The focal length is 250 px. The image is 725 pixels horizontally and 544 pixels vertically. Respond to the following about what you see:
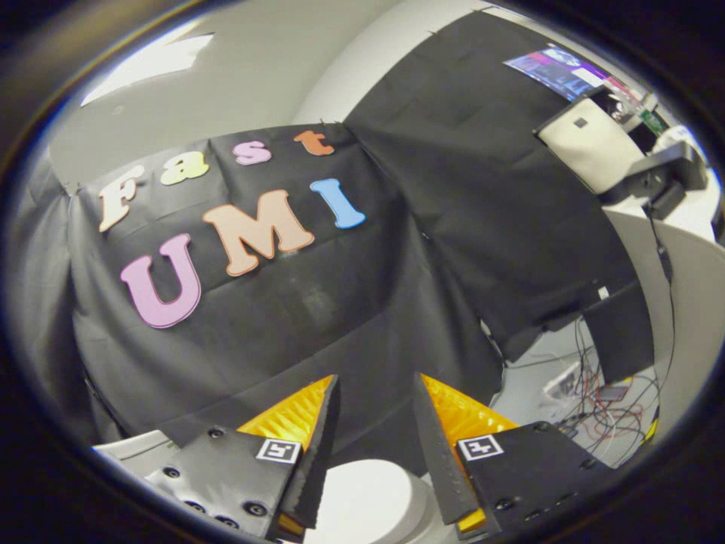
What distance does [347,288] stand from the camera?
0.859 meters

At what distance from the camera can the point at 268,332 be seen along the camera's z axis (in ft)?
2.243

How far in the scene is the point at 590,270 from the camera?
0.626m

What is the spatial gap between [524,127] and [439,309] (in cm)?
93.9

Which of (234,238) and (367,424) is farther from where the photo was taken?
(234,238)

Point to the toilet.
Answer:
(365, 499)

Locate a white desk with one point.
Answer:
[691, 295]

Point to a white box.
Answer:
[589, 143]

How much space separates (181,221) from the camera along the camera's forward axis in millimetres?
685

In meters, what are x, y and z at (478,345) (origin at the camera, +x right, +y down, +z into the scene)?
(0.521, 0.380, 0.985)

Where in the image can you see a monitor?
(562, 72)

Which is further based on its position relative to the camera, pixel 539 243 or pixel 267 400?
pixel 539 243

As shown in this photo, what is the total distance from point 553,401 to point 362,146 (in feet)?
5.546

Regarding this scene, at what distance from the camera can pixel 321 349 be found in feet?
2.390

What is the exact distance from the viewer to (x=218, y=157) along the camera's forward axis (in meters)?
0.862

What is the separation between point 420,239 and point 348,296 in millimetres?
494

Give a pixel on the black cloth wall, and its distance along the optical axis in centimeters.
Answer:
[313,317], 76.3 centimeters

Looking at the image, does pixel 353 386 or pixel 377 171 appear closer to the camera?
pixel 353 386

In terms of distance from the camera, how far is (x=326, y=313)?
0.788m

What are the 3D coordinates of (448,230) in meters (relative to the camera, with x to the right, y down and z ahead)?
(0.387, -0.218, 1.065)

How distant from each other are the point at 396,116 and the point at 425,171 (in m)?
0.413

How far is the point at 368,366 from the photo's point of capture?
2.498 ft
